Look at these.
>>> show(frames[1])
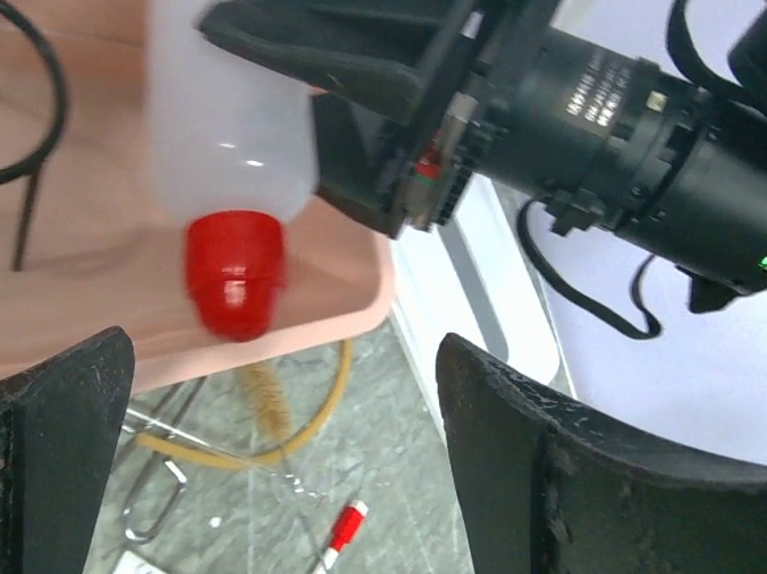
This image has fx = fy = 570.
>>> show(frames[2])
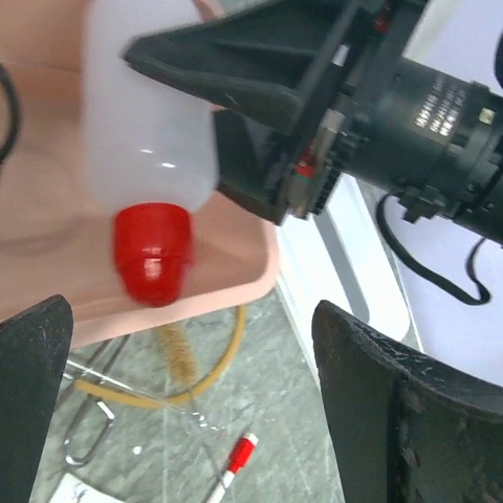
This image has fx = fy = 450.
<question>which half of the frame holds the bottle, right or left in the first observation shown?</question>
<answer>left</answer>
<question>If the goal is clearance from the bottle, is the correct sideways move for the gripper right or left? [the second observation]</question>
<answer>right</answer>
